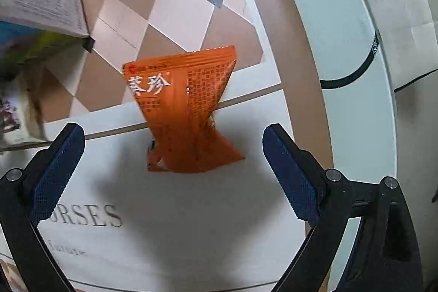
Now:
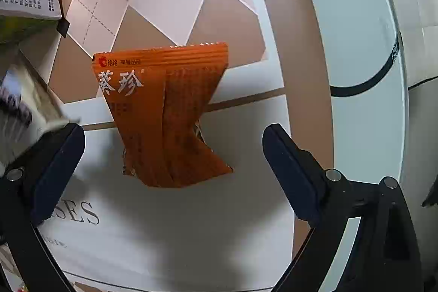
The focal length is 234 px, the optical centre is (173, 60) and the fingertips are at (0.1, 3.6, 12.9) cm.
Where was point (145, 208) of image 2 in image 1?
[165, 205]
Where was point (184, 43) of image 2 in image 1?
[199, 50]
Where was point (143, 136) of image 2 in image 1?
[171, 126]
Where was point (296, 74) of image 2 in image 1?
[290, 72]
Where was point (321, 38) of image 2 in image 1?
[309, 42]
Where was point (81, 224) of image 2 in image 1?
[104, 229]
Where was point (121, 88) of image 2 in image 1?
[150, 89]
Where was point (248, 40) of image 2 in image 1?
[249, 47]
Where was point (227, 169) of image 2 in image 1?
[239, 157]
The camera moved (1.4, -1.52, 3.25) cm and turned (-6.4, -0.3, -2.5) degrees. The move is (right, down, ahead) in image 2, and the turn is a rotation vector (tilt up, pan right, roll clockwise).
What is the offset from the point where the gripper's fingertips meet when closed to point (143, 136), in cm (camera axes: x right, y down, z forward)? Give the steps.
Match in image 1: (171, 126)
Lens distortion: small
Corrected for the turn = (171, 126) rotated by (6.4, 0.3, 2.5) degrees = (170, 98)
Parallax in y = 98 − 136 = -38 px
Pixels from centre = 98 − 60 = 38 px
Depth = (focal length × move down − pixels from centre × move ahead) ÷ parallax = (234 × (-1.52) − 38 × 3.25) ÷ (-38) = (-355.68 − 123.5) ÷ (-38) = -479.18 ÷ (-38) = 12.6 cm
Right of the camera ≈ -1.7 cm
Down from the camera ≈ 4.3 cm
From the fingertips = (right, down, depth) − fingertips = (-1.7, 4.3, 12.6) − (0.1, 3.6, 12.9) = (-1.8, 0.7, -0.3) cm
Between the fingers? yes
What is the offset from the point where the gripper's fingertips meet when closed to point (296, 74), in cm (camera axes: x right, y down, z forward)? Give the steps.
Match in image 1: (290, 72)
Lens distortion: significant, but it mostly cancels in the depth
Corrected for the turn = (290, 72) rotated by (6.4, 0.3, 2.5) degrees = (291, 51)
Parallax in y = 51 − 74 = -23 px
Pixels from centre = 51 − 60 = -9 px
Depth = (focal length × move down − pixels from centre × move ahead) ÷ parallax = (234 × (-1.52) − (-9) × 3.25) ÷ (-23) = (-355.68 − (-29.25)) ÷ (-23) = -326.43 ÷ (-23) = 14.2 cm
Right of the camera ≈ 8.3 cm
Down from the camera ≈ 0.9 cm
From the fingertips = (right, down, depth) − fingertips = (8.3, 0.9, 14.2) − (0.1, 3.6, 12.9) = (8.2, -2.7, 1.3) cm
Between the fingers? no
